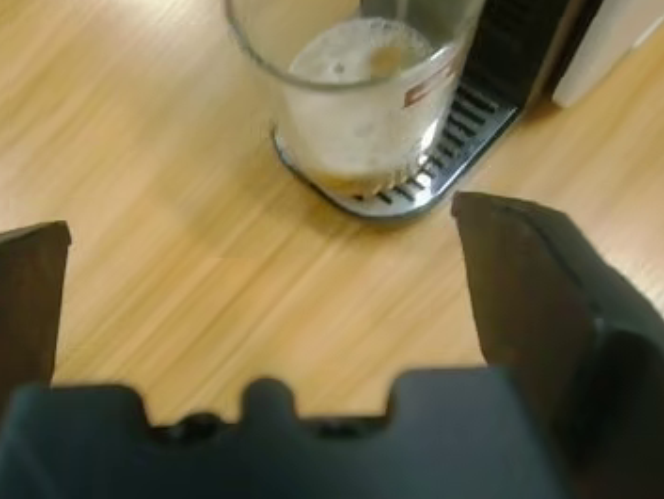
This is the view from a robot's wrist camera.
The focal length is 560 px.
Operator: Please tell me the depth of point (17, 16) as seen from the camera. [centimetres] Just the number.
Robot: 29.8
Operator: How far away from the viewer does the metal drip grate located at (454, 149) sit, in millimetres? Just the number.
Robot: 227
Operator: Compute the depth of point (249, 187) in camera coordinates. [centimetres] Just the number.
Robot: 25.7
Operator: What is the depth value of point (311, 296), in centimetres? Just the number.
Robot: 24.1
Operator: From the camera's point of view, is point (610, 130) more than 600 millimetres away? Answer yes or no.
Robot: No
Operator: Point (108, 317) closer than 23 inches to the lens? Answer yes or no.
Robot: Yes
